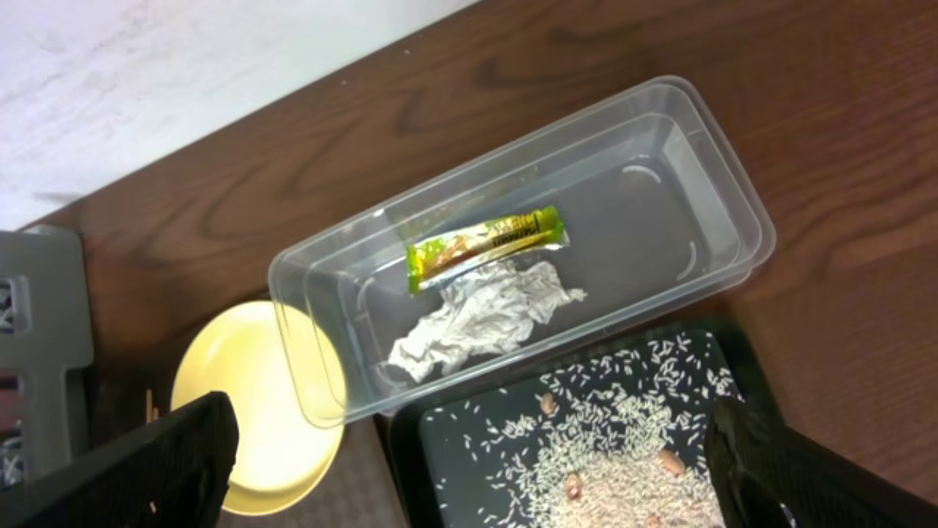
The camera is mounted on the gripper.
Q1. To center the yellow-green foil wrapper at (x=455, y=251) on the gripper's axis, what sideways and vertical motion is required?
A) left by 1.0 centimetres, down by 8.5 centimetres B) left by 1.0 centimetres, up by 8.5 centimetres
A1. A

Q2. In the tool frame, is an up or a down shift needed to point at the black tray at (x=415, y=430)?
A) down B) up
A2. A

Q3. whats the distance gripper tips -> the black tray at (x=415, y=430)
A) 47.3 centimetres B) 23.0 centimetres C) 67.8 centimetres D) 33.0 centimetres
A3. D

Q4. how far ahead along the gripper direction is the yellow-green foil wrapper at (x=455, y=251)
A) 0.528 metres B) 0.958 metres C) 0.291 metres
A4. C

